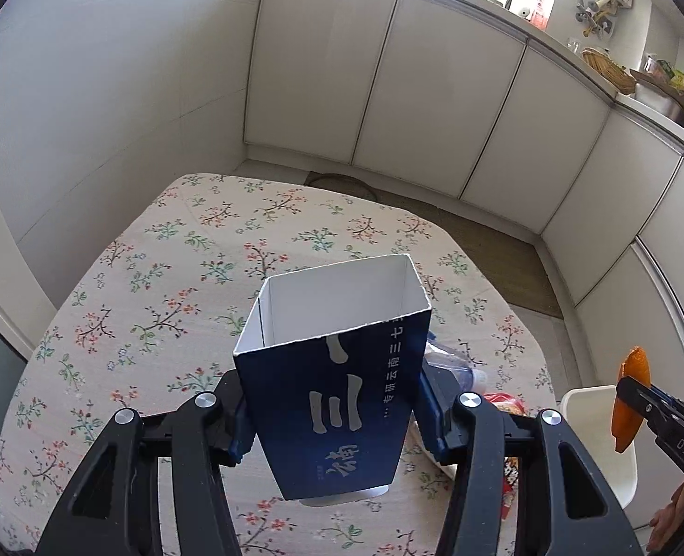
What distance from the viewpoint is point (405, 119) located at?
772 millimetres

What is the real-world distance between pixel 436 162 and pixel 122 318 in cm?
92.8

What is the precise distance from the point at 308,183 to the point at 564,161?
0.915 metres

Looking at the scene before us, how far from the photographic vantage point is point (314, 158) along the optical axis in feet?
3.084

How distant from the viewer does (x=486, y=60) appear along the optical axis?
576 mm

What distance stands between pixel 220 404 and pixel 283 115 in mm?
948

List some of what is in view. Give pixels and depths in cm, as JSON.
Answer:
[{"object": "open-topped dark blue cardboard carton", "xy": [336, 389], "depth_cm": 8.3}]

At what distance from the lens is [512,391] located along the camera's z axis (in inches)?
10.66

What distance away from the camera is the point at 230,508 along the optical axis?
152 millimetres

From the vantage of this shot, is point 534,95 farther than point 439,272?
Yes

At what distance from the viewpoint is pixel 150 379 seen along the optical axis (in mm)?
203

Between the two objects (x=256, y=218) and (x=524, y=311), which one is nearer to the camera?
(x=256, y=218)

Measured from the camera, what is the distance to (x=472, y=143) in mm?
781

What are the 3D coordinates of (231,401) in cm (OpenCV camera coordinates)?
(-3.4, 3.8, 7.9)

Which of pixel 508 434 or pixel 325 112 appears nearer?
pixel 508 434

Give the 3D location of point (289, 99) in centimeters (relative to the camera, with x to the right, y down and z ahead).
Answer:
(-16.6, -56.1, 77.5)

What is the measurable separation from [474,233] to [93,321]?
107.7 centimetres

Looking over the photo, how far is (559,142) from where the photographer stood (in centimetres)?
68.4
